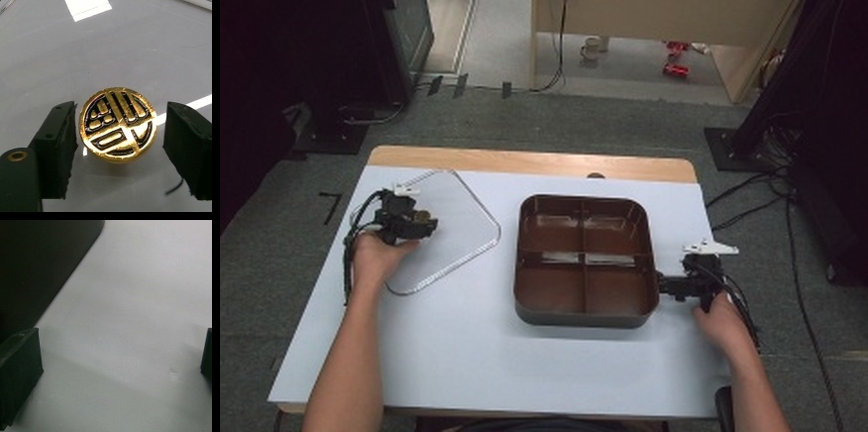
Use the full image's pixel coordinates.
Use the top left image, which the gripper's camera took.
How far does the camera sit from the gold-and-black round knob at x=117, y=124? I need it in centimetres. 9.0 centimetres
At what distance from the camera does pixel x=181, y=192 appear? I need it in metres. 0.112 metres
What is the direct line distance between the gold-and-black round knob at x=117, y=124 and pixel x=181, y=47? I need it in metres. 0.092 metres
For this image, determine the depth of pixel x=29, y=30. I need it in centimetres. 15.9 centimetres
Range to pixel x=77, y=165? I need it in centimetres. 11.7 centimetres
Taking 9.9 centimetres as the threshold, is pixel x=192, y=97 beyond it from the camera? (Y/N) Y
